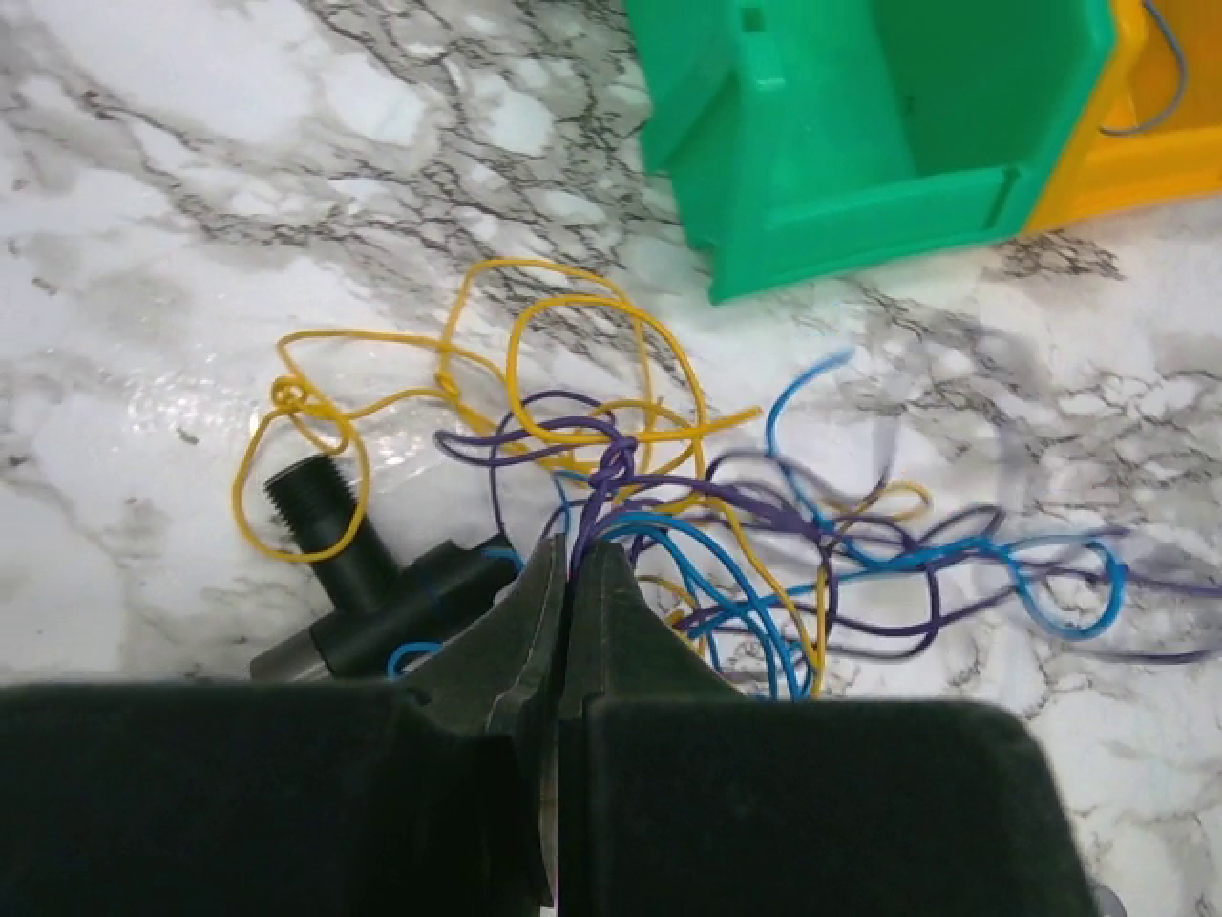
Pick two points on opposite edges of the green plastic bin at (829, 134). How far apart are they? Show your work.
Physical size ≈ 13.1 cm
Edge pixels: (644, 150), (1060, 150)
Size in the image = 1060 − 644 = 416 px
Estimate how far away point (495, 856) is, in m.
0.059
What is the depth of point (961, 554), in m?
0.279
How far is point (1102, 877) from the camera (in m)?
0.288
